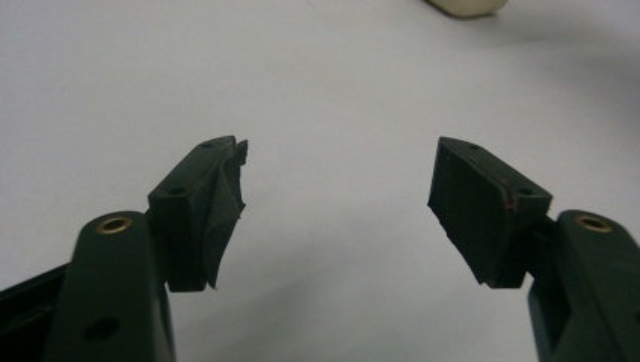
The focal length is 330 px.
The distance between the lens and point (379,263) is 14.3 centimeters.
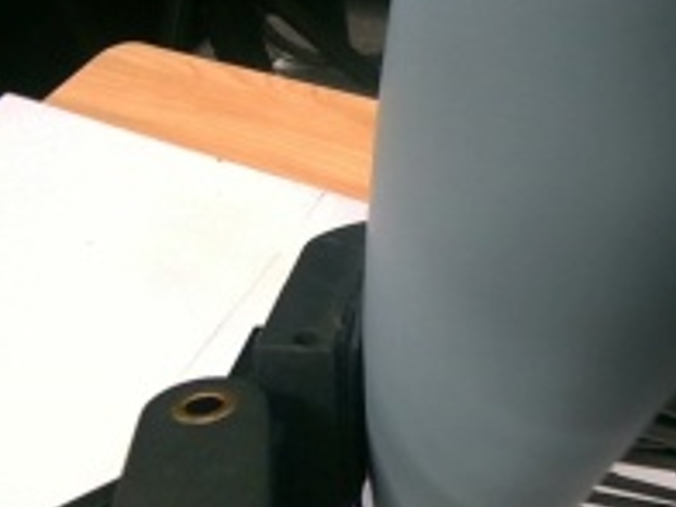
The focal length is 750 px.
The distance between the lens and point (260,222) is 43.0 centimeters.
